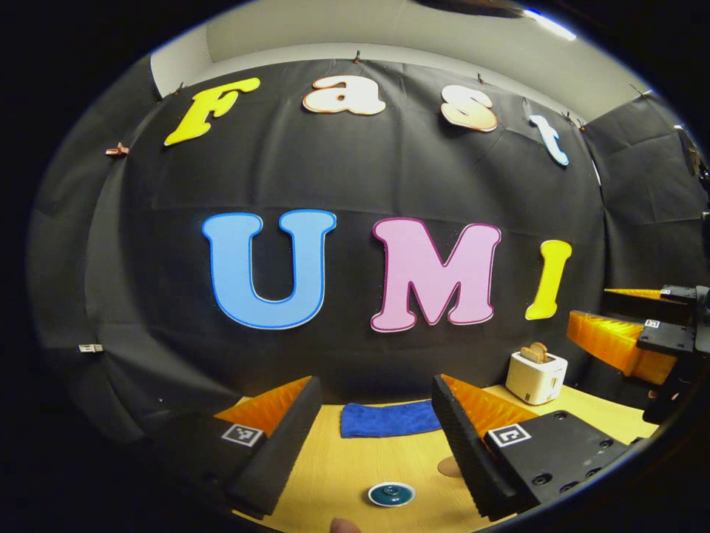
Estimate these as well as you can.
> Q: distance between pixel (336,271) and pixel (238,129) in centimetres?
57.4
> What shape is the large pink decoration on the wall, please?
The letter M
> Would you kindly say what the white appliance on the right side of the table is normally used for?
Toasting bread
> Tell me the distance from the camera to the blue cloth at (389,419). (Unit: centimetres)
53.6
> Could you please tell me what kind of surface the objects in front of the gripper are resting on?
They are on a light, wood-coloured tabletop.
> Give me the direct distance from the white toaster at (535,374) to the blue cloth at (389,419). (Unit: centimetres)
45.1
